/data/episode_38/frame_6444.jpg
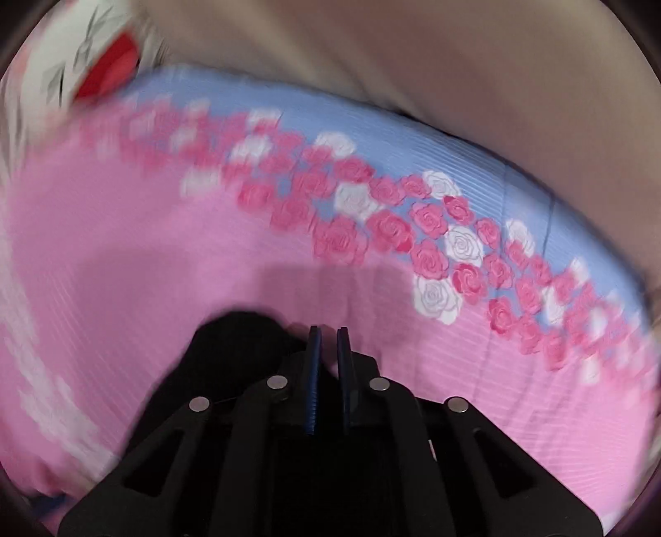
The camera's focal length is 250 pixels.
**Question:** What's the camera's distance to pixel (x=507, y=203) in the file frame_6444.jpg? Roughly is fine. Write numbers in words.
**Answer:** One hundred sixty-two millimetres

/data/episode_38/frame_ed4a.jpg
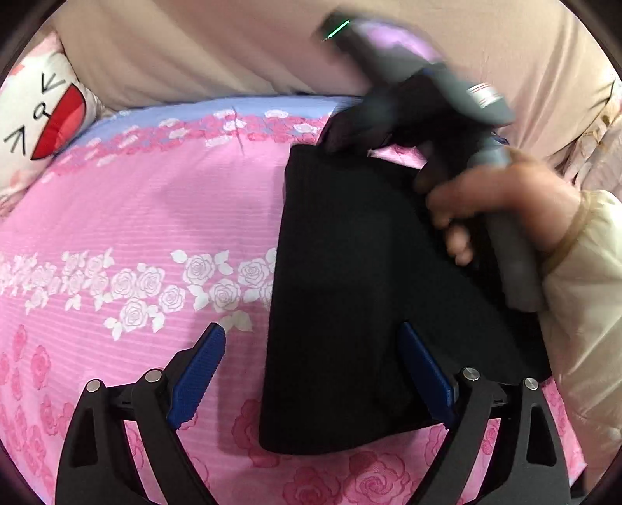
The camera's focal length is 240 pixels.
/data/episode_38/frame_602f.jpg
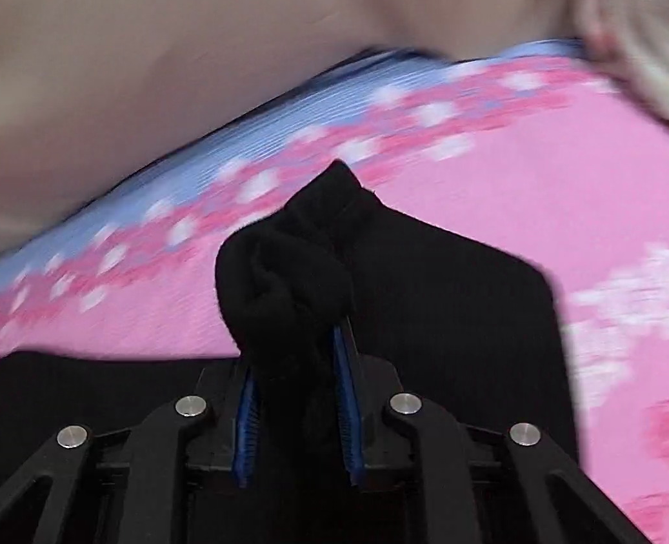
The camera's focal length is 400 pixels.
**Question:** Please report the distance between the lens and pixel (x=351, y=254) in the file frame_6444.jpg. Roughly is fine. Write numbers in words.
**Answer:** One hundred twenty-five millimetres

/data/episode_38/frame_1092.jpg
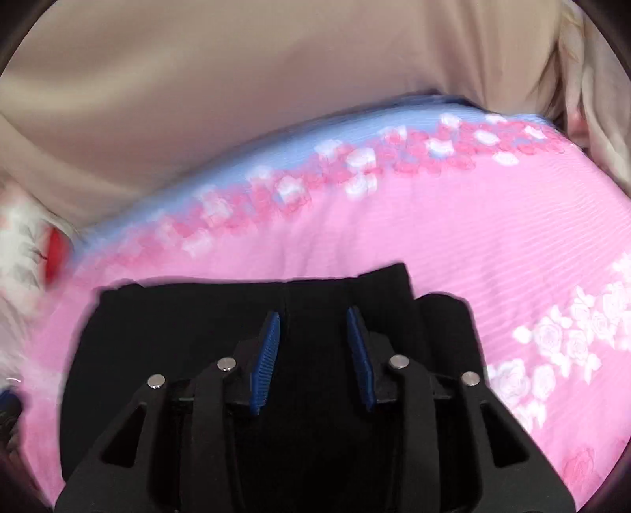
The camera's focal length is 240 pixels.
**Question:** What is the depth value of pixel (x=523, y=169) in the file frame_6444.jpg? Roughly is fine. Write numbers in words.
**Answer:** One hundred ninety-two millimetres

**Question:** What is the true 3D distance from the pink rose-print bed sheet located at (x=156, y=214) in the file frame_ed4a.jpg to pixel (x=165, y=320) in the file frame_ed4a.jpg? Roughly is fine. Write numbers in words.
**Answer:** One hundred eight millimetres

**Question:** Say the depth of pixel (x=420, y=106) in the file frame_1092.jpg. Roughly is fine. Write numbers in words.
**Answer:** Three hundred twenty-nine millimetres

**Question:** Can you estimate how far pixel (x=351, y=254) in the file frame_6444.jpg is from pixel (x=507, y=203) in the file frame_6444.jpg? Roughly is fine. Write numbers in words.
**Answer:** One hundred forty-six millimetres

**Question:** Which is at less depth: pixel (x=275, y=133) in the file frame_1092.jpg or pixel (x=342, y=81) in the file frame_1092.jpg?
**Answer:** Pixel (x=342, y=81) in the file frame_1092.jpg

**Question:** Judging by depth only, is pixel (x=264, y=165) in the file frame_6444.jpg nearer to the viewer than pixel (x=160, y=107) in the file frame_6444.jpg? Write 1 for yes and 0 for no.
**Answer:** 1

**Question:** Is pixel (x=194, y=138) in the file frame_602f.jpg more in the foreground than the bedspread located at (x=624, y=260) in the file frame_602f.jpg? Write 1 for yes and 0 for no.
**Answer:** 0

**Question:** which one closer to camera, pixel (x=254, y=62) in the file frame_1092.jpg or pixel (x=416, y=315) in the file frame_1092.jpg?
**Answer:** Pixel (x=416, y=315) in the file frame_1092.jpg

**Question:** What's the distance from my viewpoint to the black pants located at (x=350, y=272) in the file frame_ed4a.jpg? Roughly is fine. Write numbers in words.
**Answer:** One hundred thirty-three millimetres

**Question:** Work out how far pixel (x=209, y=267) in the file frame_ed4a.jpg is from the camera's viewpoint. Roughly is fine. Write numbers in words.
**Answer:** One hundred fifty-seven millimetres

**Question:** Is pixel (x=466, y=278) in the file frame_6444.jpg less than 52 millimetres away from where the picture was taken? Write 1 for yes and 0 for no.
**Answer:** 0

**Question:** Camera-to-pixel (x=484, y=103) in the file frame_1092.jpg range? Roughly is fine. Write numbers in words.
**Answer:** Two hundred sixty-three millimetres

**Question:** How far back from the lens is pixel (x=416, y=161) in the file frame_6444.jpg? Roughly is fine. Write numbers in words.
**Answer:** One hundred sixty-six millimetres

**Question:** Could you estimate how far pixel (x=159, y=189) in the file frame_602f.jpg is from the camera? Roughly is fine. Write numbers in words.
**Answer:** Four hundred fifty-five millimetres

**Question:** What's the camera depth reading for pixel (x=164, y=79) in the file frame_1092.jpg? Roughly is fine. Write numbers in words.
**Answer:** Two hundred three millimetres

